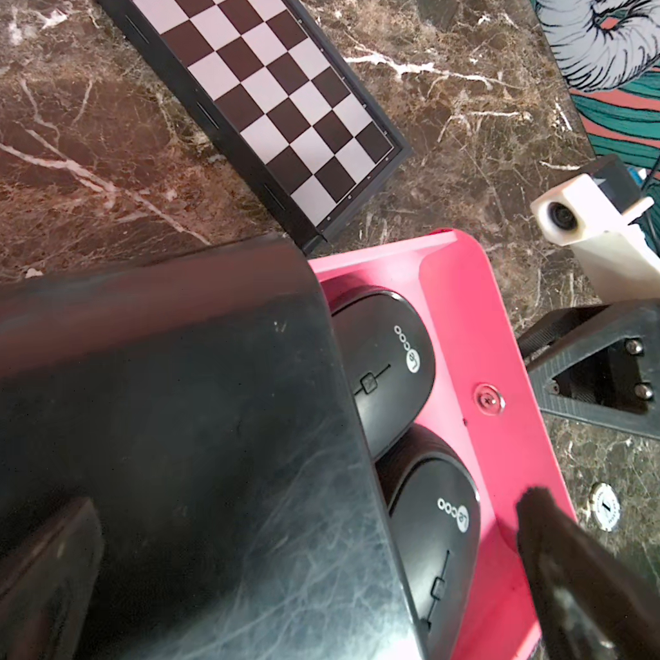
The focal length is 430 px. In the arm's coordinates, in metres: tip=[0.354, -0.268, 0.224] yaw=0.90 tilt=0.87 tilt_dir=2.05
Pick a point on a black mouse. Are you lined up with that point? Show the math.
Black mouse: at (387, 348)
Where the gripper would land if it went straight down: (269, 502)
Offset right in the image ≈ 0.067 m
Offset up in the image ≈ 0.047 m
Image right, in the arm's axes = (cos(yaw), sin(yaw)) = (cos(0.90), sin(0.90)) = (0.622, 0.783)
Image up, in the arm's axes = (-sin(yaw), cos(yaw)) = (-0.783, 0.622)
Move = offset right × image right + offset up × image up = 0.067 × (0.622, 0.783) + 0.047 × (-0.783, 0.622) = (0.005, 0.082) m
Target = tip + move = (0.354, -0.268) + (0.005, 0.082) = (0.359, -0.186) m
Distance to move = √(0.005² + 0.082²) = 0.082 m
Lined up (within 0.02 m)? 0.082 ≥ 0.02, so no
